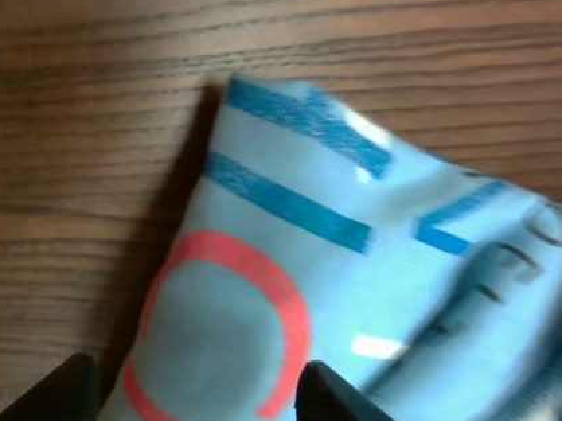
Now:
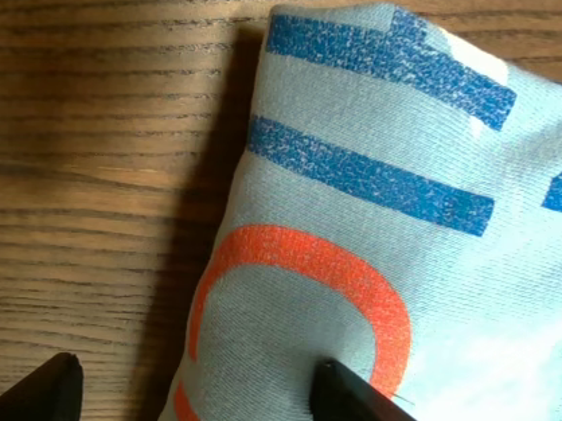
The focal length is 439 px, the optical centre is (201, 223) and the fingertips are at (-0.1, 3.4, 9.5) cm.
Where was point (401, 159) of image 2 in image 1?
[309, 192]
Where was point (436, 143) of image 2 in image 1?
[334, 183]
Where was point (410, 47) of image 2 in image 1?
[317, 113]
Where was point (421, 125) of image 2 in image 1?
[323, 169]
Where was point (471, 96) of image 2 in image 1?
[361, 153]
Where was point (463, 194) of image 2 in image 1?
[352, 222]
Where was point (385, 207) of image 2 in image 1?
[295, 226]
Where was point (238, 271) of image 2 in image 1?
[187, 266]
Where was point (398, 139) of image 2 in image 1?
[307, 177]
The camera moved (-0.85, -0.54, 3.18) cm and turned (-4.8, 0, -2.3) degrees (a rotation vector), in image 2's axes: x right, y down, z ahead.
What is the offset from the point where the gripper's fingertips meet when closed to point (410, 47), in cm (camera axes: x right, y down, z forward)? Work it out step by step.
Match in image 1: (317, 113)
Lens distortion: small
Corrected for the turn = (317, 113) rotated by (4.8, 0, 2.3) degrees = (325, 78)
Parallax in x = 325 - 410 = -85 px
Pixels from centre = 325 - 201 = 124 px
Depth = (focal length · move right - pixels from centre · move ahead) / parallax = (439 · (-0.85) - 124 · 3.18) / (-85) = (-373.15 - 394.32) / (-85) = -767.47 / (-85) = 9.0 cm
Right of the camera = (x - centre x) · depth / focal length = (410 - 201) · 9.0 / 439 = 4.3 cm
Down from the camera = (y - centre y) · depth / focal length = (47 - 223) · 9.0 / 439 = -3.6 cm
From the fingertips = (right, down, depth) - fingertips = (4.3, -3.6, 9.0) - (-0.1, 3.4, 9.5) = (4.4, -7.0, -0.5) cm
Between the fingers? no
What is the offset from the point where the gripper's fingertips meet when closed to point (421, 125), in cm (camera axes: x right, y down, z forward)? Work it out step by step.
Match in image 1: (323, 169)
Lens distortion: small
Corrected for the turn = (323, 169) rotated by (4.8, 0, 2.3) degrees = (327, 136)
Parallax in x = 327 - 421 = -94 px
Pixels from centre = 327 - 201 = 126 px
Depth = (focal length · move right - pixels from centre · move ahead) / parallax = (439 · (-0.85) - 126 · 3.18) / (-94) = (-373.15 - 400.68) / (-94) = -773.83 / (-94) = 8.2 cm
Right of the camera = (x - centre x) · depth / focal length = (421 - 201) · 8.2 / 439 = 4.1 cm
Down from the camera = (y - centre y) · depth / focal length = (125 - 223) · 8.2 / 439 = -1.8 cm
From the fingertips = (right, down, depth) - fingertips = (4.1, -1.8, 8.2) - (-0.1, 3.4, 9.5) = (4.2, -5.2, -1.3) cm
Between the fingers? no
